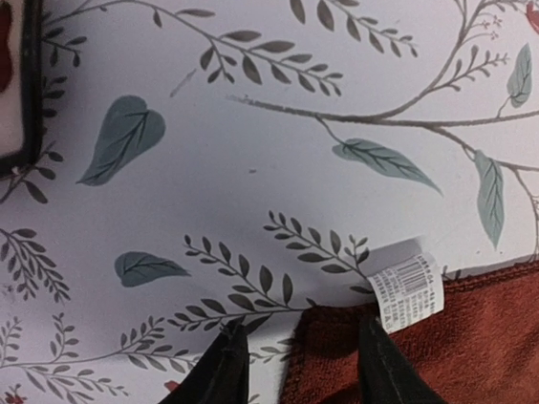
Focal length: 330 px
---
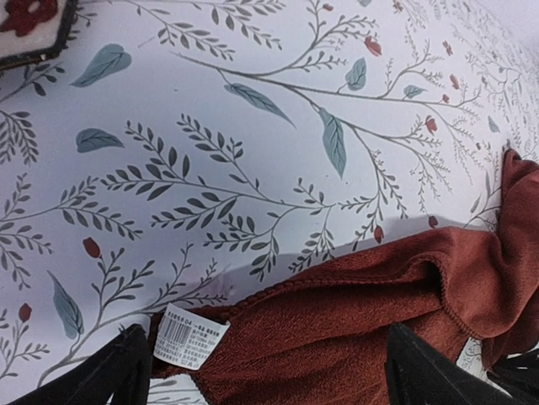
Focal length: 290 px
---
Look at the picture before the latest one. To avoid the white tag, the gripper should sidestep left.
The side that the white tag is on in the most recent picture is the left.
